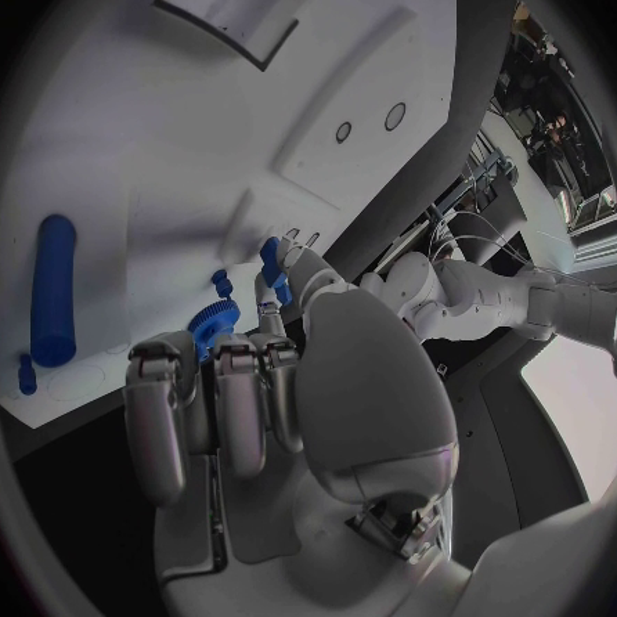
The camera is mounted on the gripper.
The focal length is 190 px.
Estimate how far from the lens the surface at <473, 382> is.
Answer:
About 2.064 metres
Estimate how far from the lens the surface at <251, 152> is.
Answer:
About 0.080 metres
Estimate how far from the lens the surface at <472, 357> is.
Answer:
About 2.428 metres
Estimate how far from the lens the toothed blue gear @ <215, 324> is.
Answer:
About 0.179 metres
